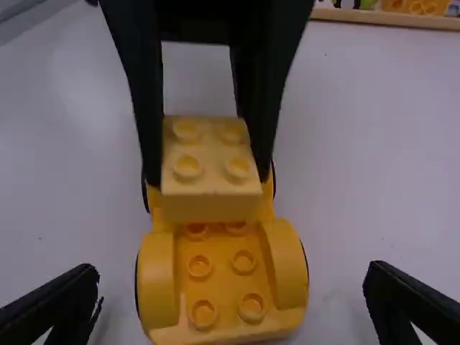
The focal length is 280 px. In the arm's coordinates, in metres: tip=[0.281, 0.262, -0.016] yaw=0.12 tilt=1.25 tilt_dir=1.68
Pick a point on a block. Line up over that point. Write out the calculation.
Block: pixel (209, 173)
Where the gripper would land: (232, 283)
Error right in the picture ≈ -0.009 m
Error up in the picture ≈ 0.023 m
Picture right, in the arm's axes = (cos(yaw), sin(yaw)) = (cos(0.12), sin(0.12)) = (0.993, 0.120)
Picture up, in the arm's axes = (-sin(yaw), cos(yaw)) = (-0.120, 0.993)
Move = error right * picture right + error up * picture up = -0.009 * (0.993, 0.120) + 0.023 * (-0.120, 0.993) = (-0.012, 0.022) m
Goal = tip + move = (0.281, 0.262) + (-0.012, 0.022) = (0.269, 0.284) m
Distance to move = sqrt((-0.012)^2 + 0.022^2) = 0.025 m
Already lined up (within 0.02 m)? 0.025 >= 0.02, so no
